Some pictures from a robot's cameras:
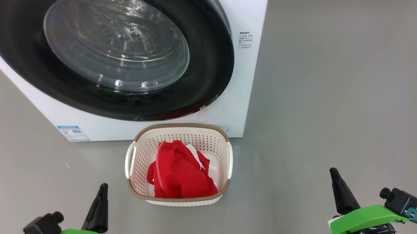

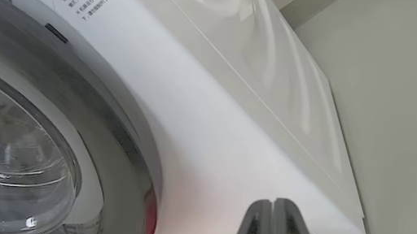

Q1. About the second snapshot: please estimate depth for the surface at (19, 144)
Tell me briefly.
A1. Its depth is about 19.6 inches.

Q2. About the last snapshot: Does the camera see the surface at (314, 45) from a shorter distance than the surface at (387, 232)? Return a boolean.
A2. false

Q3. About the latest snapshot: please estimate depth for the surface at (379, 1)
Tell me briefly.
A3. Maybe 39.1 inches.

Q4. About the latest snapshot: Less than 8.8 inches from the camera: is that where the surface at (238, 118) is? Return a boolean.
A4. false

